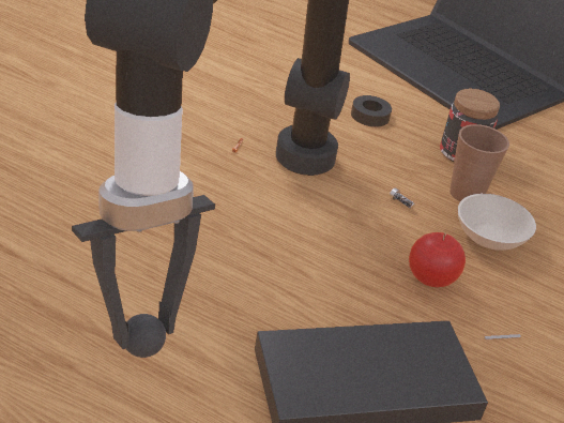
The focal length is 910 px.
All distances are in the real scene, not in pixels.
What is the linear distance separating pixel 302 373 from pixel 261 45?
773mm

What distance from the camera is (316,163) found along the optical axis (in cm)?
125.8

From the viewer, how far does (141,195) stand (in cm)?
72.8

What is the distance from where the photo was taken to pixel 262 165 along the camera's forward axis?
4.194ft

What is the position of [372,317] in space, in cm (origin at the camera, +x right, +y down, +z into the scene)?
(10.7, 12.4, 105.9)

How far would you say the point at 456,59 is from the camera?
159.2cm

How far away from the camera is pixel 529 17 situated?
1.595 m

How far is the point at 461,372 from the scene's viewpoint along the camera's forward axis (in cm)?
96.4

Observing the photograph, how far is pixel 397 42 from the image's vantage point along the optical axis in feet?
5.301

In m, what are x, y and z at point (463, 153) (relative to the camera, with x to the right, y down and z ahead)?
(0.246, -0.078, 1.225)

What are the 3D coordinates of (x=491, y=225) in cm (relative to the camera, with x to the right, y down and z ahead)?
(28.6, 1.9, 123.0)

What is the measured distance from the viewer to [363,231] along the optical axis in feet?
3.897

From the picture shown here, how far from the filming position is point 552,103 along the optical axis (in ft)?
4.987
